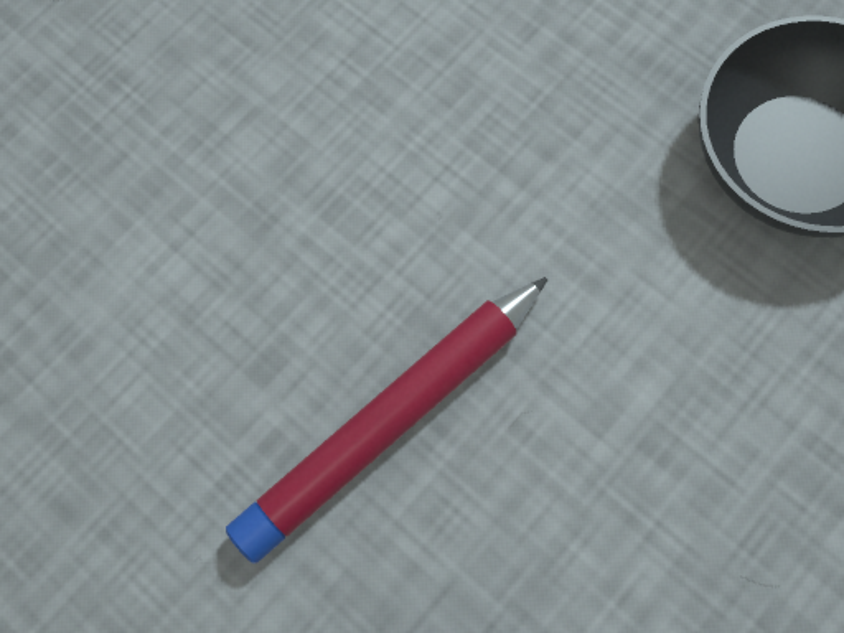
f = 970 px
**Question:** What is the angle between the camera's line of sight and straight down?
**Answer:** 18 deg

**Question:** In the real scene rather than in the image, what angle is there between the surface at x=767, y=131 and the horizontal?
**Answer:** 0 deg

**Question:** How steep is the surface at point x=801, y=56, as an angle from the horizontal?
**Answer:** 54 deg

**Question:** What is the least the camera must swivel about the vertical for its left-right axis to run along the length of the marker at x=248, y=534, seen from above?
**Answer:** 41 deg

